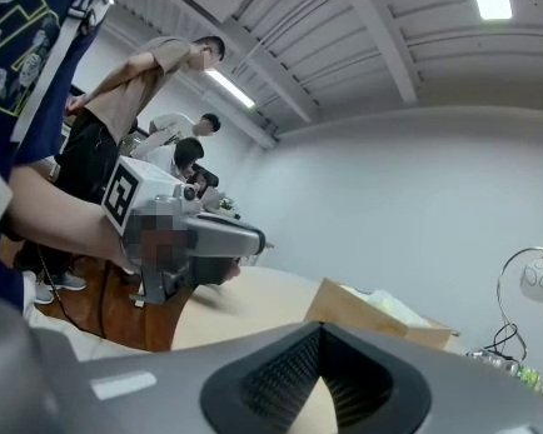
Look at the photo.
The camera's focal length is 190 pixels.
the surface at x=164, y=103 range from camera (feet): 9.9
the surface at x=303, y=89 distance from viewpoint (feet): 8.0
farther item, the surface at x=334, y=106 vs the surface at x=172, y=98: surface at x=172, y=98
